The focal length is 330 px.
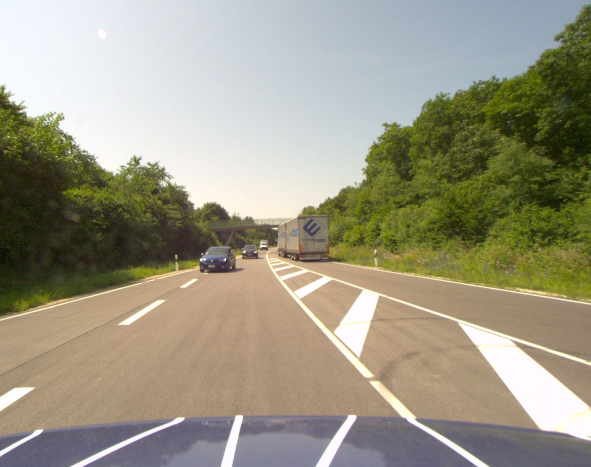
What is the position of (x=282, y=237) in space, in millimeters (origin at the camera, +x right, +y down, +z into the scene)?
(-1971, 537, 41059)

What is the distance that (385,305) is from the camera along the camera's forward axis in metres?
9.07

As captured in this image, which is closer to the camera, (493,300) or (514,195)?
(493,300)

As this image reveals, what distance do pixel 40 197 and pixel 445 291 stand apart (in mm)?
16725

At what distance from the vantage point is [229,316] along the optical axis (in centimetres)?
776

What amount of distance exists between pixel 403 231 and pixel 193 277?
58.0ft

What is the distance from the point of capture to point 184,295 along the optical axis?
1099cm

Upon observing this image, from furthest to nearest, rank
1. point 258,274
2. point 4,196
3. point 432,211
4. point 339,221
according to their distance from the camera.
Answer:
point 339,221 → point 432,211 → point 258,274 → point 4,196

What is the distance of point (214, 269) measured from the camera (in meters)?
18.8

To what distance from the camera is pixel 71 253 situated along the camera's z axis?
644 inches

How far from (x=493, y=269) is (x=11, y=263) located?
69.0ft

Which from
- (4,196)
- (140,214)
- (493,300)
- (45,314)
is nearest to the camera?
(45,314)

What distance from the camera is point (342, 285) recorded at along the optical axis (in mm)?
13302

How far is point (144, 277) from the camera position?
17215mm

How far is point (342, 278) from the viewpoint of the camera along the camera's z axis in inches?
634

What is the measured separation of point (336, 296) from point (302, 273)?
27.5ft

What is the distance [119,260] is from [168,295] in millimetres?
12488

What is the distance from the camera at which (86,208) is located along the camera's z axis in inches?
734

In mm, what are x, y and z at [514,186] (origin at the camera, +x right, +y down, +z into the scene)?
(13729, -2937, 24579)

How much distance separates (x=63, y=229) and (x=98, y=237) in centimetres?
196

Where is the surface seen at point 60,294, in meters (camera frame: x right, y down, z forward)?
(-8.68, 2.25, 10.94)

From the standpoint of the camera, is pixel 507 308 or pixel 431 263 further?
pixel 431 263

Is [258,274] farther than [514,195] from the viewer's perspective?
No
